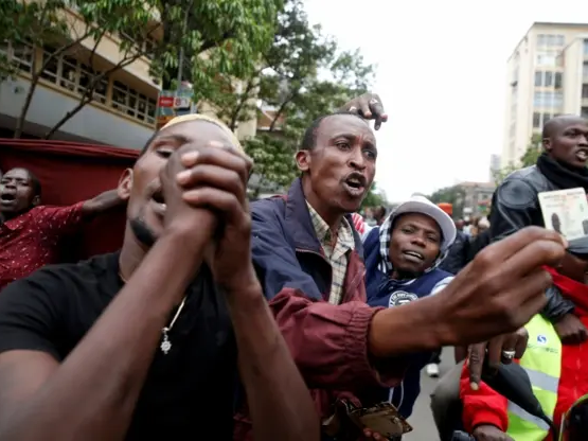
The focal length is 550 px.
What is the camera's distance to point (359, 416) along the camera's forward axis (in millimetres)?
1225

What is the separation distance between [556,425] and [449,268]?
493cm

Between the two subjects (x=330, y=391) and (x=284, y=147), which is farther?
(x=284, y=147)

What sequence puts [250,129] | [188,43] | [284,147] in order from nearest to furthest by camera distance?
[188,43] < [284,147] < [250,129]

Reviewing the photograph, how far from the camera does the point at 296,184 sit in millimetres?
1892

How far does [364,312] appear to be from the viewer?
985 millimetres

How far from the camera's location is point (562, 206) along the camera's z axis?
5.84ft

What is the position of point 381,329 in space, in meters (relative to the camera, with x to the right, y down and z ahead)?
(0.15, 0.18, 0.93)

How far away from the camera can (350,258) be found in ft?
6.08

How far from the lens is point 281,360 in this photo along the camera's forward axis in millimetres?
1032

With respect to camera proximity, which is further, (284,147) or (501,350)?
(284,147)

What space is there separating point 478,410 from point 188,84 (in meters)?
6.41

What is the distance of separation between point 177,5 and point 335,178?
710cm

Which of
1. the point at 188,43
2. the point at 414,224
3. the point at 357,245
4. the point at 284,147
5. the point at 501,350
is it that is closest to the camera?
the point at 501,350

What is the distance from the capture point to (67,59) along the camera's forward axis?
15337mm

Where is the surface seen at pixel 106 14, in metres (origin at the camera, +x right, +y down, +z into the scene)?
(-2.56, -2.81, 7.50)

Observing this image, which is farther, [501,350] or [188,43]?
[188,43]

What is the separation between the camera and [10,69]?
31.1 feet

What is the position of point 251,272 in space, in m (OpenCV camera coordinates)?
(-0.08, 0.10, 1.02)

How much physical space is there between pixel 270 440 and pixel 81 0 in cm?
814

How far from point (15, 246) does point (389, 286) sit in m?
2.02

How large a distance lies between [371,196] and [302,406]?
41.4 meters

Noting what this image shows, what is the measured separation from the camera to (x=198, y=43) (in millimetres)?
8165
